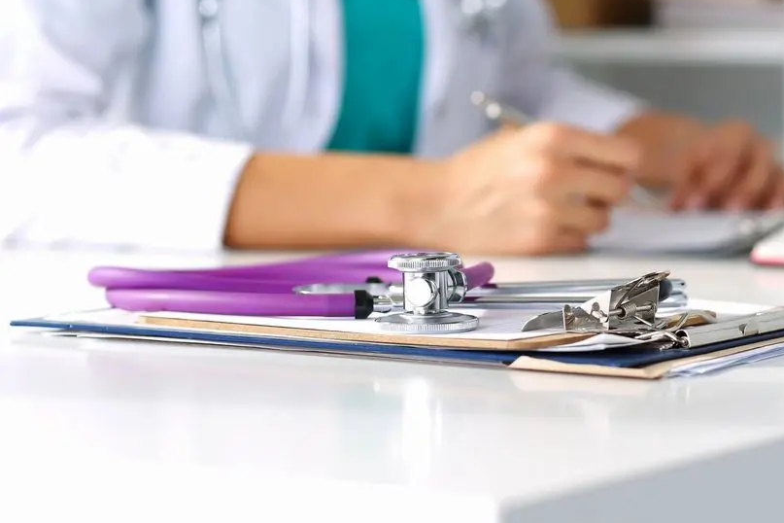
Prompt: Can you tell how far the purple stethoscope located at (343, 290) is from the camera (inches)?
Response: Approximately 40.2 in.

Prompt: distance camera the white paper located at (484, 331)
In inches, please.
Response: Approximately 36.8 in.

